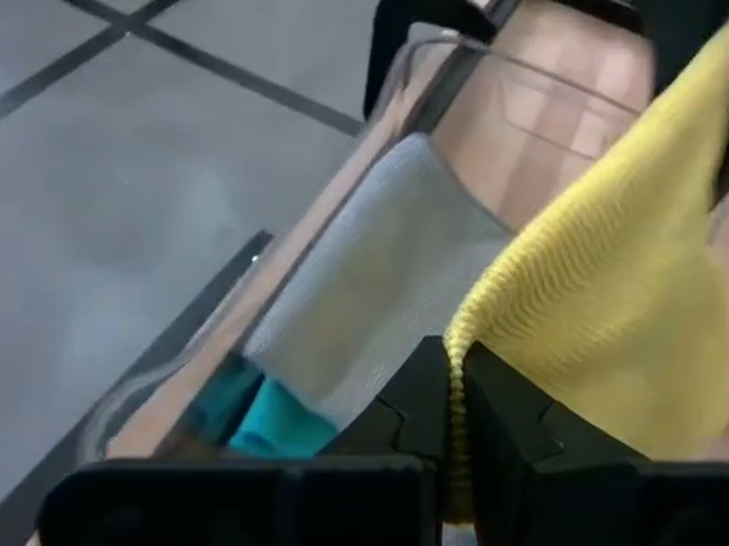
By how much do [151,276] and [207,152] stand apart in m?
0.411

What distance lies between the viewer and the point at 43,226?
4.187ft

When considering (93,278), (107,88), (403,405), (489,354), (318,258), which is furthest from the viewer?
(107,88)

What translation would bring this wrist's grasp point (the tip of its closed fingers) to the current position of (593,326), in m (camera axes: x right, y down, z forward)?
(0.041, -0.005, 0.020)

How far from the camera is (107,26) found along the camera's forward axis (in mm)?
1688

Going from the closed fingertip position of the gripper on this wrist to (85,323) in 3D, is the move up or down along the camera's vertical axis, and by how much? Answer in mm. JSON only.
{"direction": "down", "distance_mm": 94}

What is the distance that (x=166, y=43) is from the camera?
5.442 feet

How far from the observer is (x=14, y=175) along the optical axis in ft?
4.432

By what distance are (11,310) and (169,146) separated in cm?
56.4

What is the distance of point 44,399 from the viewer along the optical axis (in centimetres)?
106.0

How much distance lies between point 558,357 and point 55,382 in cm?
119.7

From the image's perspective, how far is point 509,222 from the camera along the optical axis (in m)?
0.316

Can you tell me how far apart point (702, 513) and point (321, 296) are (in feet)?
0.646

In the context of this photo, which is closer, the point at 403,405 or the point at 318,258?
the point at 403,405

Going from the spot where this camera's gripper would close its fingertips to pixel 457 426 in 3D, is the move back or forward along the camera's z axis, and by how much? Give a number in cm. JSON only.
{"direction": "back", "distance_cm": 1.9}

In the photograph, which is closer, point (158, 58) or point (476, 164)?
point (476, 164)

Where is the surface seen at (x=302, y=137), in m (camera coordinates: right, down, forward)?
(-0.177, -0.400, 1.478)

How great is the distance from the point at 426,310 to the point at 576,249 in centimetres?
12.6

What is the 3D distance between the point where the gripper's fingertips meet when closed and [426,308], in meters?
0.133

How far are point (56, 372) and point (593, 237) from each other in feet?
3.990

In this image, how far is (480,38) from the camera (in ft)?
1.302

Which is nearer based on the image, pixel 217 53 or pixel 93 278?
pixel 93 278

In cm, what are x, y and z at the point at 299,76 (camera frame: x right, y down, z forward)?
(-20.4, -63.3, 161.4)

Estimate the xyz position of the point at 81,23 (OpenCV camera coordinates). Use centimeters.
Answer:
(-91.0, -80.8, 168.3)

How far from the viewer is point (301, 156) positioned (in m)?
1.438

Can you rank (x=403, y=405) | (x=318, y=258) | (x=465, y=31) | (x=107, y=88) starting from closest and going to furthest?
(x=403, y=405), (x=318, y=258), (x=465, y=31), (x=107, y=88)

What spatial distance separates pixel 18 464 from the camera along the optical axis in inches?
39.24
